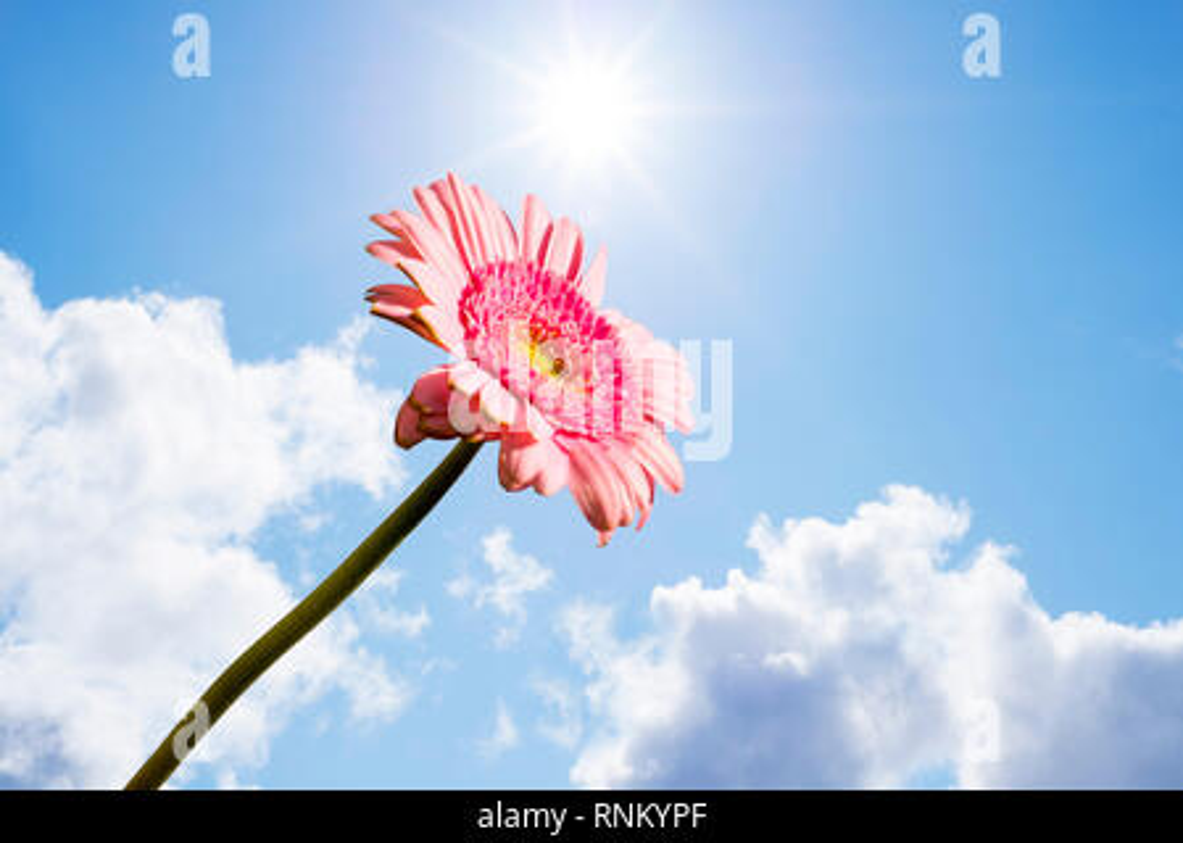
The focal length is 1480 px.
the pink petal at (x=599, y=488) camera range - 345 millimetres
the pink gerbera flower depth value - 390 millimetres
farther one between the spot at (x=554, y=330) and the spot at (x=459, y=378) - The spot at (x=554, y=330)
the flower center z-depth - 395 millimetres
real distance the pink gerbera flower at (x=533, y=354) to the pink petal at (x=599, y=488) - 58 millimetres
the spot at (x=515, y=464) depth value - 325 millimetres
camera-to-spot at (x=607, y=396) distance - 395 millimetres
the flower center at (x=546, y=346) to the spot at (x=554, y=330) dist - 6 millimetres
